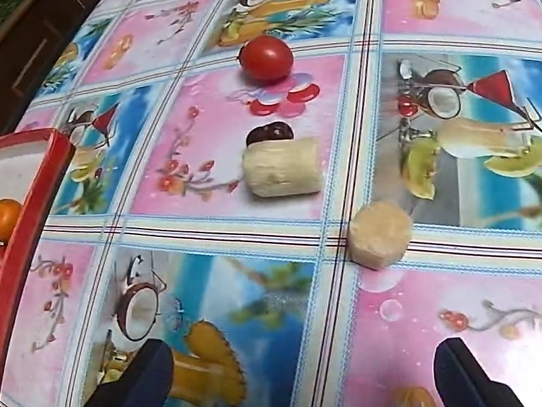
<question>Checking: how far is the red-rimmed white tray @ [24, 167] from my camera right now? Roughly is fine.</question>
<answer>That's 12 in.</answer>
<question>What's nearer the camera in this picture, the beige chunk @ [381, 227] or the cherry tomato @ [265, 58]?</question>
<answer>the beige chunk</answer>
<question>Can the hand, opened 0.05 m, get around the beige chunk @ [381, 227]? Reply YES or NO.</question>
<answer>YES</answer>
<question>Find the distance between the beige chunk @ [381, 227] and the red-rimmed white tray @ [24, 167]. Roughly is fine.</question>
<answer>Roughly 13 in in a straight line.</answer>
